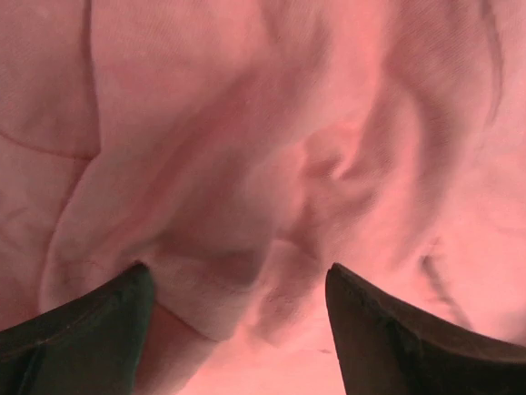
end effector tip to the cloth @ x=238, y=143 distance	51mm
